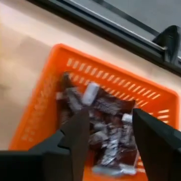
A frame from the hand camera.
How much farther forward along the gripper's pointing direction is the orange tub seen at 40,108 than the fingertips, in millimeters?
roughly 47 mm
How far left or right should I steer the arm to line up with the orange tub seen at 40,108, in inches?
left 2.7 in
